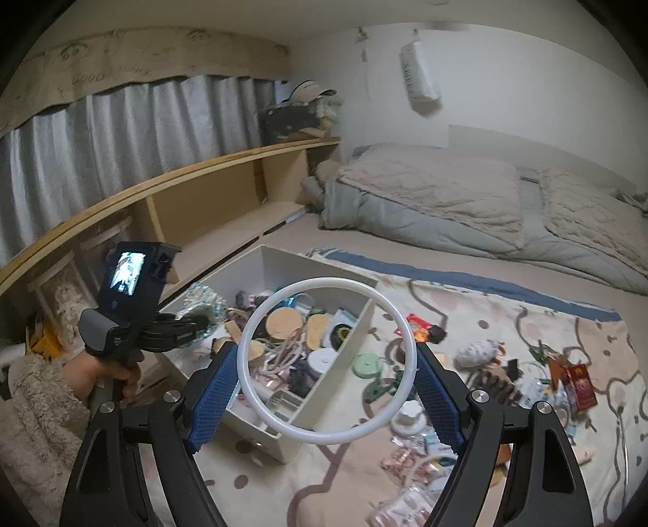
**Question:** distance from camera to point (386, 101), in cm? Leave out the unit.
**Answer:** 95.4

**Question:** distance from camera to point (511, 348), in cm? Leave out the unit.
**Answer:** 36.1

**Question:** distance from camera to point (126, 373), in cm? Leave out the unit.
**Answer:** 17.2

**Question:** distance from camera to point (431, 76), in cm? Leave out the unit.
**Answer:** 73.1

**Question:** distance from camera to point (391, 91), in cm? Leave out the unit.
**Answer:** 91.2

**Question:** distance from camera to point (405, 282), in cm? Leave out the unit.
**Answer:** 55.0

